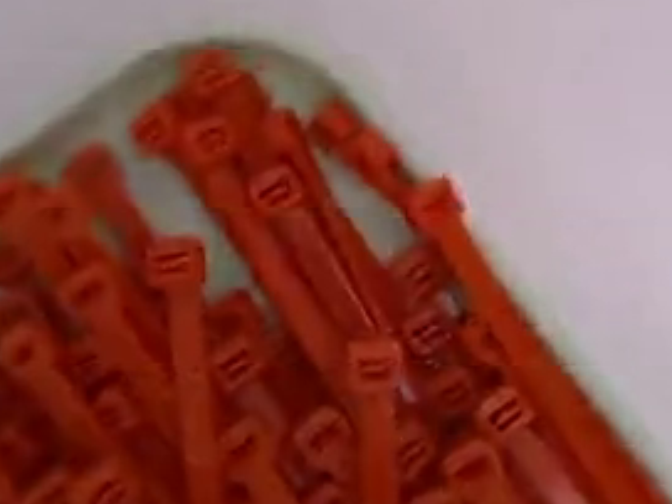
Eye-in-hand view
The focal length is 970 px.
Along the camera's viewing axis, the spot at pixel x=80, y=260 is 7.0 inches out.
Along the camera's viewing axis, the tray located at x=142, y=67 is 7.3 inches out.
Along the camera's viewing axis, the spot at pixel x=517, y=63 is 7.7 inches out.
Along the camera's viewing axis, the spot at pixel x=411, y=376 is 7.2 inches out.
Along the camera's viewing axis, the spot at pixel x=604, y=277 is 7.6 inches out.
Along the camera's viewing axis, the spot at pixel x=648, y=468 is 7.0 inches out.
